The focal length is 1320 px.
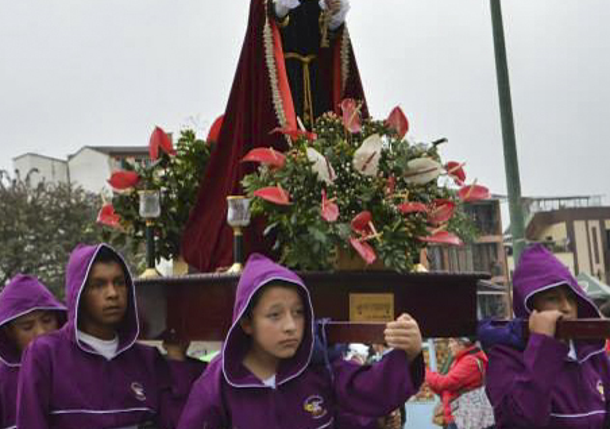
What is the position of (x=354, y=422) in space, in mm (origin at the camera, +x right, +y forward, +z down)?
(223, 5996, 948)

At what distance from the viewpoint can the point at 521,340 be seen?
600 cm

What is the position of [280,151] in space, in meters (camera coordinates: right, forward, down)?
(-0.13, 6.91, -0.33)

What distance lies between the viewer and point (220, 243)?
722 cm

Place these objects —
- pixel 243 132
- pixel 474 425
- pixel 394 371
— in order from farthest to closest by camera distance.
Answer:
pixel 474 425 → pixel 243 132 → pixel 394 371

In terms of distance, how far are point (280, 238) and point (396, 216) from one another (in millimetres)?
578

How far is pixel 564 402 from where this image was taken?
5.88 m

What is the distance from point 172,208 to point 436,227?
1.78m

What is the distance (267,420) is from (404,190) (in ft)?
4.79

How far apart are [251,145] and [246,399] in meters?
1.94

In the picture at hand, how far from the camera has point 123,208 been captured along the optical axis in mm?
7694

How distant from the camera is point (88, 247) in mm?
6627

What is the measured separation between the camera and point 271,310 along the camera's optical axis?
18.5 feet

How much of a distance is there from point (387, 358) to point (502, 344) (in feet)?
2.32

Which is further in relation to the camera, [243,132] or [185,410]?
[243,132]

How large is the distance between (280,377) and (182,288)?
113 cm

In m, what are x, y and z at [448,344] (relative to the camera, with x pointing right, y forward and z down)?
(1.80, 16.50, 1.63)

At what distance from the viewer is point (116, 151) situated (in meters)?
72.6

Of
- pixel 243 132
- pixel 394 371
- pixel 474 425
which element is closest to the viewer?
pixel 394 371

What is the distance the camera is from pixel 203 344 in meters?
7.14

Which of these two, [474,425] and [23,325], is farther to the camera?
[474,425]

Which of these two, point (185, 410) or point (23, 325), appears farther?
point (23, 325)

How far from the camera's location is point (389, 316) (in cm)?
611
